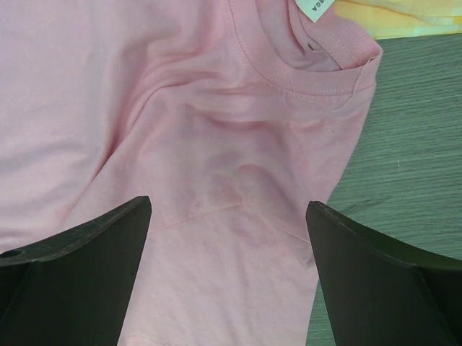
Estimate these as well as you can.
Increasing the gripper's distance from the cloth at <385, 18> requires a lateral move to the left.
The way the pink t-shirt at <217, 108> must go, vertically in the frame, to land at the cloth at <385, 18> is up.
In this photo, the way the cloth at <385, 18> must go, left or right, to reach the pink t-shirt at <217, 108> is left.
